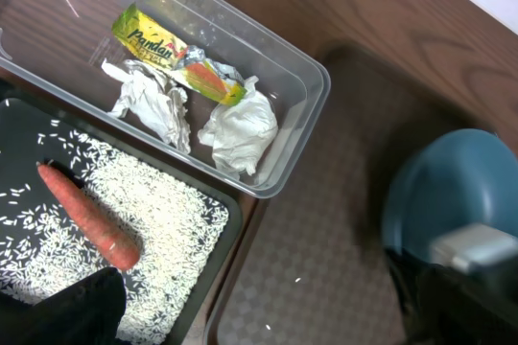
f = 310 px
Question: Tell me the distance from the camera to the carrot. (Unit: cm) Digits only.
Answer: 29.2

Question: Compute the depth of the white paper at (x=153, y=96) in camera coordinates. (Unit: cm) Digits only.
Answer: 29.4

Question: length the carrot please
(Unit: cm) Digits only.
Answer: 12.8

